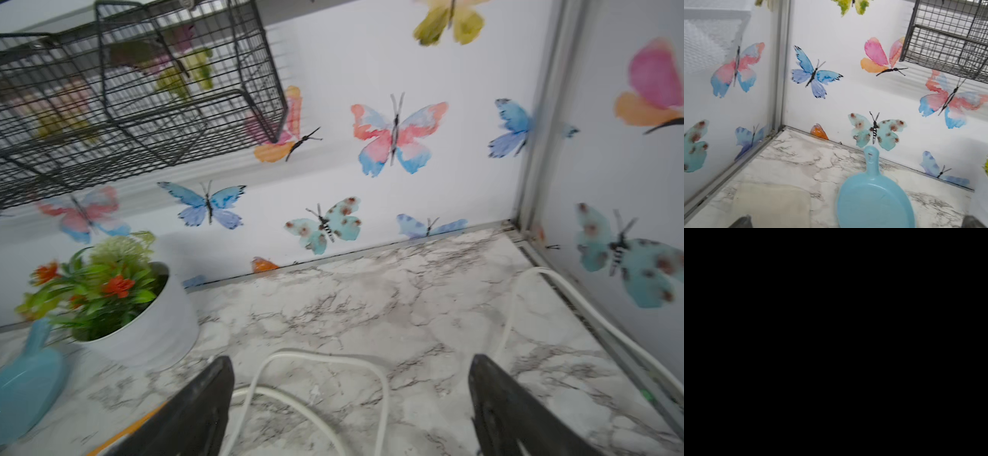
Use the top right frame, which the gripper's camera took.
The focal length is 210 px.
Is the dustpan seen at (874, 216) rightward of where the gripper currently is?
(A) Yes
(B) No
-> (A) Yes
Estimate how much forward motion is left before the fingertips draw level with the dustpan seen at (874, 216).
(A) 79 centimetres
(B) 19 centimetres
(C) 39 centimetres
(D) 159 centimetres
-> (B) 19 centimetres
